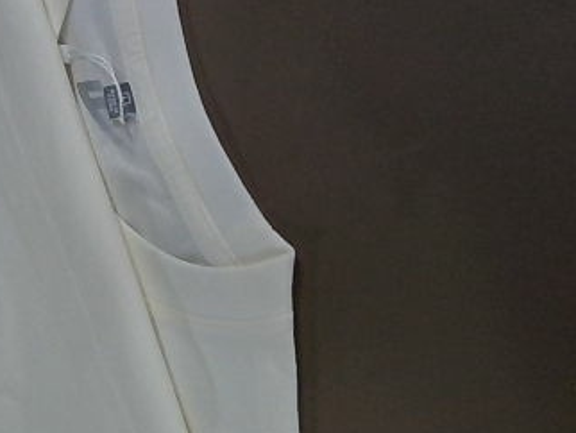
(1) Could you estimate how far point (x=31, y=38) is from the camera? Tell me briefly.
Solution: Point (x=31, y=38) has a depth from the camera of 0.348 m.
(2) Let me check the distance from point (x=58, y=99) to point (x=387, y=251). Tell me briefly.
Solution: As the crow flies, point (x=58, y=99) to point (x=387, y=251) is 0.154 m.
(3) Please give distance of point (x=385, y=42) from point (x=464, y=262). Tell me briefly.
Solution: The distance from point (x=385, y=42) to point (x=464, y=262) is 0.082 m.
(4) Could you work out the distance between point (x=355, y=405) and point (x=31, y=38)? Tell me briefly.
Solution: A straight line from point (x=355, y=405) to point (x=31, y=38) would be 0.202 m long.
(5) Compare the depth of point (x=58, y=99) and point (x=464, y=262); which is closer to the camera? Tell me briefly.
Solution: Between point (x=58, y=99) and point (x=464, y=262), the one that comes first in depth is point (x=464, y=262).
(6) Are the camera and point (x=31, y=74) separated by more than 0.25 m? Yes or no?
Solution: yes
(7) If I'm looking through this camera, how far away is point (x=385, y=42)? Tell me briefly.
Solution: The z-distance from the camera to point (x=385, y=42) is 0.293 m.
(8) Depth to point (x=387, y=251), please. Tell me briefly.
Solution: Looking through the camera, point (x=387, y=251) is about 0.294 m away.
